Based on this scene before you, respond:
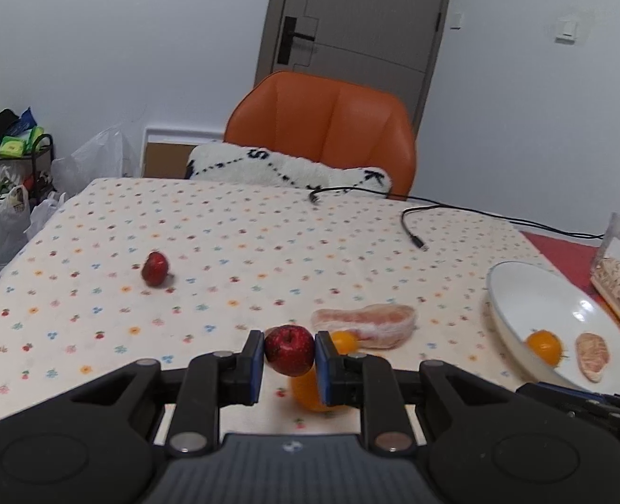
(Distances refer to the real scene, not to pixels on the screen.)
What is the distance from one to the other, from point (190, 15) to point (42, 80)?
79.2 cm

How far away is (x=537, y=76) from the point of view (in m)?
0.941

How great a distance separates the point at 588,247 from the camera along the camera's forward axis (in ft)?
2.123

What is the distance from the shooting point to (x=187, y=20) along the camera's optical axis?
1237 mm

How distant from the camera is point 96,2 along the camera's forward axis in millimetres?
1057

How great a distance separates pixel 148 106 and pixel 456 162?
1430 mm

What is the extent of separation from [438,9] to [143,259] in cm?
186.4

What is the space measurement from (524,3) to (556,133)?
0.579m

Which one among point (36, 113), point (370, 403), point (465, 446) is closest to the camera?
point (465, 446)

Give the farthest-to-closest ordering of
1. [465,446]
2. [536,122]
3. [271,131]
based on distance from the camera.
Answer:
[536,122], [271,131], [465,446]

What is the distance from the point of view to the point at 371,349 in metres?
0.252

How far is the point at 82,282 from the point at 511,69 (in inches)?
58.20

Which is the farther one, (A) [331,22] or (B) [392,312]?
(A) [331,22]

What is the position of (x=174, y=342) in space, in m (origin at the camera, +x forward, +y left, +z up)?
(0.218, 0.091, -0.061)

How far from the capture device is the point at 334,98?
2.786ft

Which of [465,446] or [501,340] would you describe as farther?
[501,340]

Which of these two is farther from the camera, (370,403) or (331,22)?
(331,22)

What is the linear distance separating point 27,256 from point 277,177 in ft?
1.880

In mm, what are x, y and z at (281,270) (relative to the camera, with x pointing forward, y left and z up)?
(318, 26, -16)

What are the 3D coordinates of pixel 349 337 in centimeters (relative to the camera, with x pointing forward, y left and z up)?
(23.1, -2.7, -5.8)

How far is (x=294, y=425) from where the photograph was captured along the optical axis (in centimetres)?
18.6

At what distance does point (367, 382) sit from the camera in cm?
8.9

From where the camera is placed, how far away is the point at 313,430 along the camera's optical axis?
18.5cm
